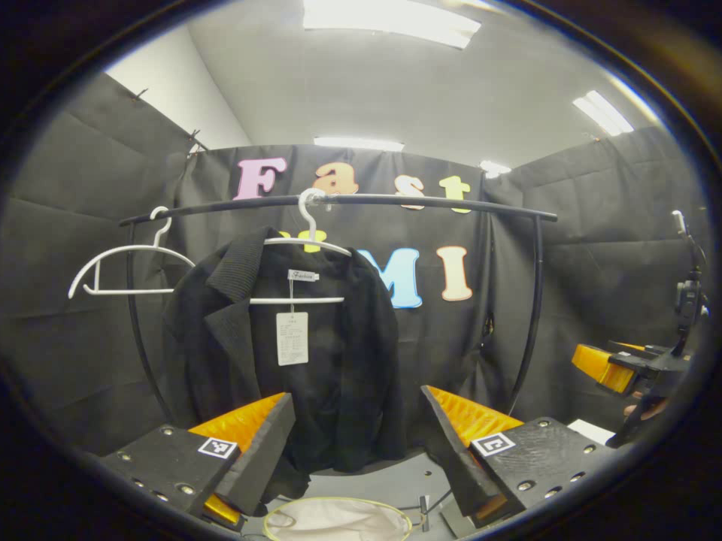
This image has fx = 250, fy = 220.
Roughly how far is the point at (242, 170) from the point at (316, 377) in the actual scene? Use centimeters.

Approx. 128cm

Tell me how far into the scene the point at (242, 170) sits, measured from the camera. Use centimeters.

Approx. 112cm

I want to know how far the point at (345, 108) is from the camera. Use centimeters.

Approx. 221cm

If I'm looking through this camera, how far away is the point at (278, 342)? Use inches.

Approx. 13in

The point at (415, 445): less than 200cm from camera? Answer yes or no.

Yes

